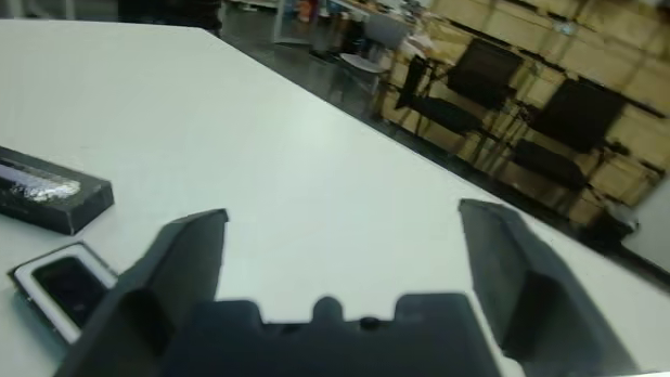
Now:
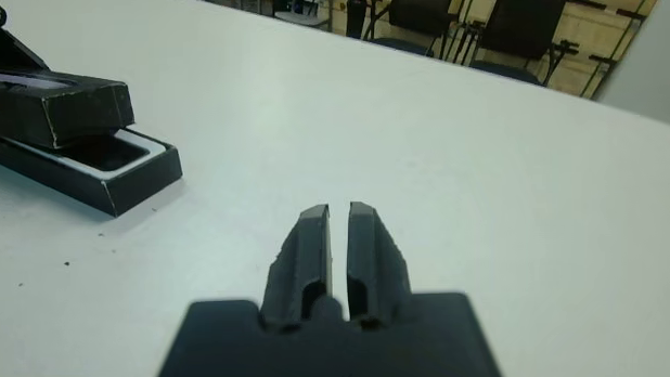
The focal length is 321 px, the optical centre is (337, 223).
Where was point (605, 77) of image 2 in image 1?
[652, 186]
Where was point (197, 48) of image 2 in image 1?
[243, 142]
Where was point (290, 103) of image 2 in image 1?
[304, 238]
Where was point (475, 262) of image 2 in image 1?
out of view
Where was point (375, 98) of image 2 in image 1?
[388, 239]
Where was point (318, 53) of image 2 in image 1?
[352, 161]
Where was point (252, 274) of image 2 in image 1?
out of view
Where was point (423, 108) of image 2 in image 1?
[430, 261]
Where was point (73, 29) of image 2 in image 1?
[138, 97]
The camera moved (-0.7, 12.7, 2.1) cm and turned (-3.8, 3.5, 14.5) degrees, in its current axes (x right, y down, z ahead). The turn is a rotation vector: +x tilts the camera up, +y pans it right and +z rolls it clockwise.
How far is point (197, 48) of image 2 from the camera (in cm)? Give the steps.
Same point in image 1: (243, 142)
Lens distortion: small
Corrected for the turn = (243, 142) rotated by (3.8, -3.5, -14.5) degrees = (199, 147)
Shift in y = 147 - 48 = 99 px
Pixels from centre = 147 - 223 = -76 px
Depth = (focal length * move down - pixels from centre * move ahead) / shift = (321 * 12.7 - (-76) * 2.1) / 99 = (4076.7 - (-159.6)) / 99 = 4236.3 / 99 = 42.8 cm
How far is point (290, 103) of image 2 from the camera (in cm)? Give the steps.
Same point in image 1: (304, 238)
Lens distortion: small
Corrected for the turn = (304, 238) rotated by (3.8, -3.5, -14.5) degrees = (286, 227)
Shift in y = 227 - 103 = 124 px
Pixels from centre = 227 - 223 = 4 px
Depth = (focal length * move down - pixels from centre * move ahead) / shift = (321 * 12.7 - 4 * 2.1) / 124 = (4076.7 - 8.4) / 124 = 4068.3 / 124 = 32.8 cm
